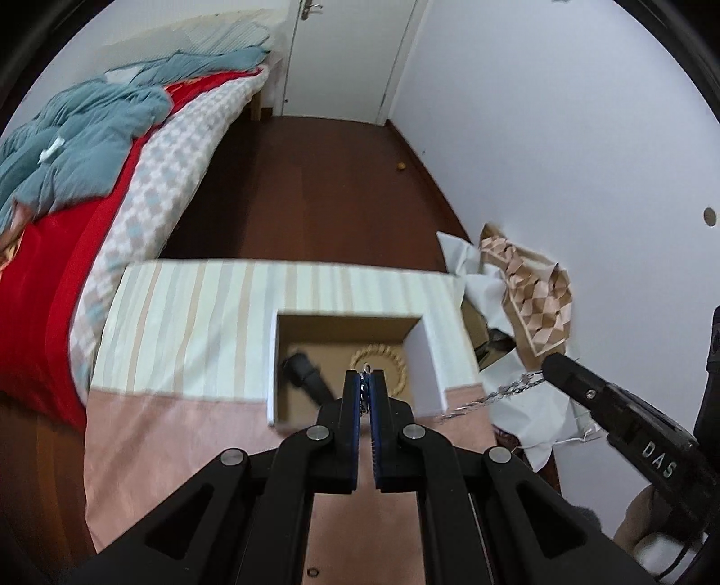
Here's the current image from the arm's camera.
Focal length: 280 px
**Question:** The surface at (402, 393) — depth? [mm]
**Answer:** I'd estimate 347 millimetres.

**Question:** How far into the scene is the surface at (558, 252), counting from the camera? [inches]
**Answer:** Somewhere near 29 inches.

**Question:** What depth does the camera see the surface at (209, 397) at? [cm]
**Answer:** Estimated at 28 centimetres.

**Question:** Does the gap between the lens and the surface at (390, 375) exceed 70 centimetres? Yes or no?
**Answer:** No.

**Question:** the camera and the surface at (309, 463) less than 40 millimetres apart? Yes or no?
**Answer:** No.

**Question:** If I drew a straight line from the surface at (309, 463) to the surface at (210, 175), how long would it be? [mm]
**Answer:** Around 1545 millimetres.

